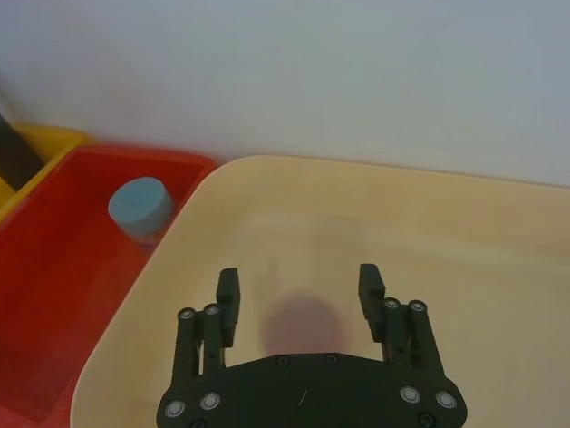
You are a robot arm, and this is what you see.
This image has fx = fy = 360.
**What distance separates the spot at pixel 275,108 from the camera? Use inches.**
~11.3 inches

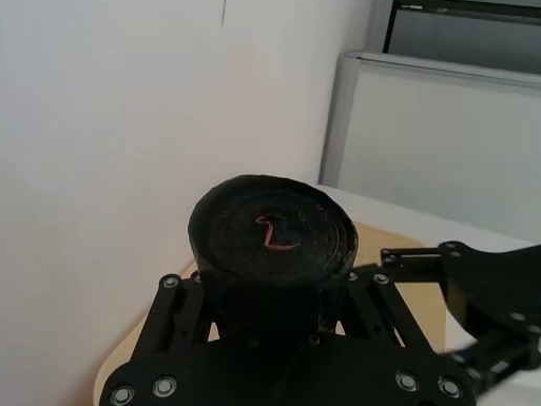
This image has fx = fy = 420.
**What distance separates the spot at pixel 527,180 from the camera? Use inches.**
~28.4 inches

